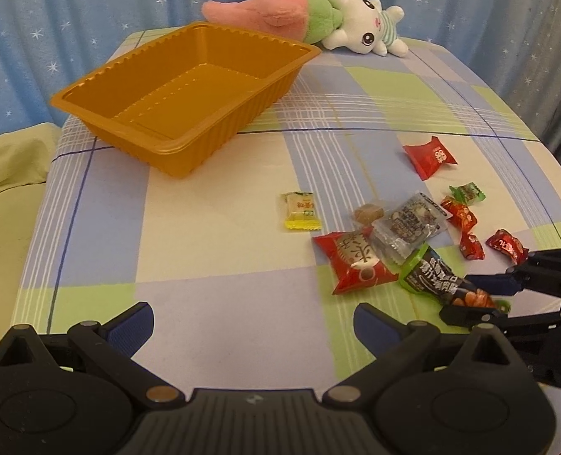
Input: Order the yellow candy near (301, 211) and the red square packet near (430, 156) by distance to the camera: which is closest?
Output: That would be the yellow candy.
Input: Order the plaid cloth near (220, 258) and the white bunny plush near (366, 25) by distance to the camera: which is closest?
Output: That would be the plaid cloth.
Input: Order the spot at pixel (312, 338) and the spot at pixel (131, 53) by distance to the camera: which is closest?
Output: That would be the spot at pixel (312, 338).
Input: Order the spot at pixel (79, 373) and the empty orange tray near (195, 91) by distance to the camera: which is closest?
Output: That would be the spot at pixel (79, 373).
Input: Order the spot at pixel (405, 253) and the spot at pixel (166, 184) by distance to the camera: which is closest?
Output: That would be the spot at pixel (405, 253).
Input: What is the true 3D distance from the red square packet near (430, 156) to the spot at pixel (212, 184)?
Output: They're about 24.3 centimeters apart.
